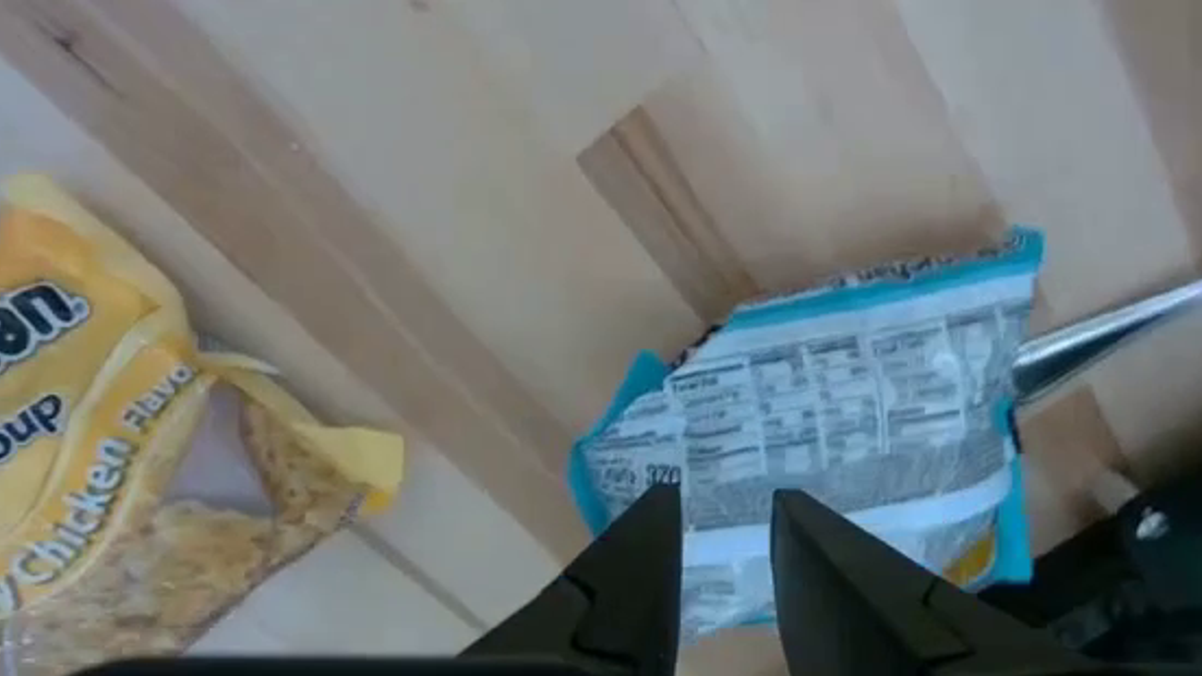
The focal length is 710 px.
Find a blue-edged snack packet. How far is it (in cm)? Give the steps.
Pixel: (825, 426)
Endpoints: (594, 482), (1012, 405)
Size in pixels = sqrt((1012 - 594)**2 + (482 - 405)**2) = 425 px
True size ~ 11.7 cm
Distance from the camera = focal length * true size / size in pixels = 710 * 11.7 / 425 = 19.5 cm
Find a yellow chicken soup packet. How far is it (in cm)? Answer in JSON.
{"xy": [97, 472], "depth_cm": 17.0}
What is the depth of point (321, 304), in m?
0.197
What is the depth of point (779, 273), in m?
0.205
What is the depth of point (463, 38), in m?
0.171
